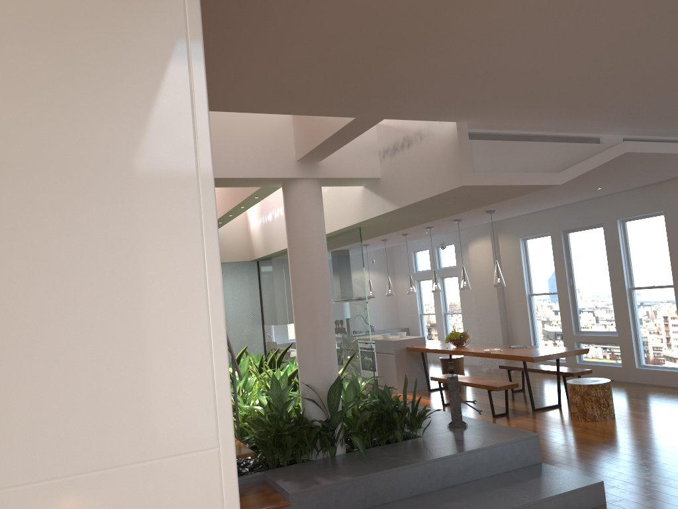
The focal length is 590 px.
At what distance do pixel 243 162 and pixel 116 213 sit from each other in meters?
3.52

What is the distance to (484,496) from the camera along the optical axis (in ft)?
13.2

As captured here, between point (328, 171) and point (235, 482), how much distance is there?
12.7 feet

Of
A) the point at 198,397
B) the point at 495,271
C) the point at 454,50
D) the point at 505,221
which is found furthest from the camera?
the point at 505,221

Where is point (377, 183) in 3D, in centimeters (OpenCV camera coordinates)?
(34, -61, 508)

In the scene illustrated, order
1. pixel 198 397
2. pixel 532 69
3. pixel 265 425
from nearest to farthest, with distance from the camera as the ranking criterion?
1. pixel 198 397
2. pixel 532 69
3. pixel 265 425

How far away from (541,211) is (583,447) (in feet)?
16.7

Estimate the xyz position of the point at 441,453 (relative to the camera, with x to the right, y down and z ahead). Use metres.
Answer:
(0.76, 1.48, 4.36)

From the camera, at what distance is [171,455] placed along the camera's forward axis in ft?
3.56

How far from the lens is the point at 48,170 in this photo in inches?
41.4

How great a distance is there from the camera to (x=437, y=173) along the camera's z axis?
424 centimetres

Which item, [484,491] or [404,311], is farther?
[404,311]

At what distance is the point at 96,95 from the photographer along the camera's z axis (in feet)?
3.60

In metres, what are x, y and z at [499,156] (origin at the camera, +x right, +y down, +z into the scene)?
(1.18, -0.72, 4.30)

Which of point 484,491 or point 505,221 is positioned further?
point 505,221

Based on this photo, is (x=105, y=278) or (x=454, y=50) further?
(x=454, y=50)

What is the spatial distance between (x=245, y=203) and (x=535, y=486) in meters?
3.96

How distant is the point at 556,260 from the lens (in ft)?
31.5

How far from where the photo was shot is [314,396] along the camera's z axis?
463 cm

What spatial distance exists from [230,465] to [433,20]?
202 cm

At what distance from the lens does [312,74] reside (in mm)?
2927

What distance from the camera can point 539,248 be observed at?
397 inches

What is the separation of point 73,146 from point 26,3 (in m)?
0.27
